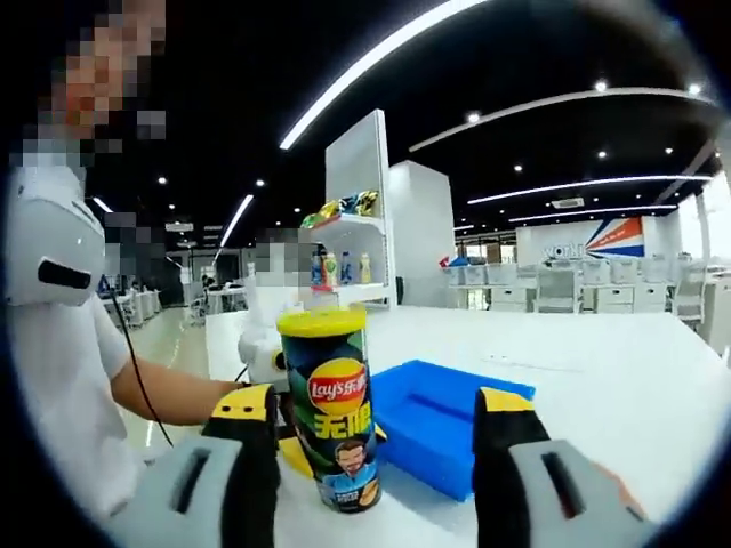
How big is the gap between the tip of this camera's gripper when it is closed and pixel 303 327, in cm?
6.5

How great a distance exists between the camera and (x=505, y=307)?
229.6 centimetres

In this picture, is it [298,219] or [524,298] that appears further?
[298,219]

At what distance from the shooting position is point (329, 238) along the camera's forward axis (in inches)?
62.14

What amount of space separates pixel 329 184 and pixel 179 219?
17.606ft

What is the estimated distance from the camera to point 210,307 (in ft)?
15.520

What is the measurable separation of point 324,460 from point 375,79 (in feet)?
8.984

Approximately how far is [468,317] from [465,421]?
0.789 meters

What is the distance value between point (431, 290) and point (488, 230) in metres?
4.027

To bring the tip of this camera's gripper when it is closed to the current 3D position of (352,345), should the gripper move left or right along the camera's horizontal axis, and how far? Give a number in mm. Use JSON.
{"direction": "left", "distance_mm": 28}

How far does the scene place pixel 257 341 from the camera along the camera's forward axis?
25.4cm

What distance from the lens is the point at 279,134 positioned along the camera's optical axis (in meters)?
2.558

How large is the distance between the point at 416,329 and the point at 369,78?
239.6 cm

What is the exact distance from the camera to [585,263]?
5.369ft

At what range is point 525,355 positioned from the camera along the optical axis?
51.1 cm

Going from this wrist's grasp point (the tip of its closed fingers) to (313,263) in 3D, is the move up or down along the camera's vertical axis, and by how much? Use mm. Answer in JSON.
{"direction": "up", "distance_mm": 129}

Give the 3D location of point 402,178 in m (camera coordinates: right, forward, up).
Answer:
(0.328, 3.035, 1.295)

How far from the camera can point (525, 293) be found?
212.1 centimetres

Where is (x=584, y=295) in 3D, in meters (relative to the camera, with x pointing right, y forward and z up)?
(1.996, 1.691, -0.193)

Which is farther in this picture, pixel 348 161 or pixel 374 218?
pixel 348 161

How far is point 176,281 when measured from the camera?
4.999 meters

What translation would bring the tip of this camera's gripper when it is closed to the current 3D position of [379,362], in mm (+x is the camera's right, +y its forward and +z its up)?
(-7, 472, -173)

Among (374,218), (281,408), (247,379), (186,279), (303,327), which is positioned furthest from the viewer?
(186,279)

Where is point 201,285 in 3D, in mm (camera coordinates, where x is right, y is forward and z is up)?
(-4811, 5274, -294)

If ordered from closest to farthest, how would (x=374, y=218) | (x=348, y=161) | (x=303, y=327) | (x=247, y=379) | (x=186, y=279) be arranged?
(x=303, y=327) < (x=247, y=379) < (x=374, y=218) < (x=348, y=161) < (x=186, y=279)

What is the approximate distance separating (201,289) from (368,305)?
5.994m

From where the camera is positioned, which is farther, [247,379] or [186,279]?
[186,279]
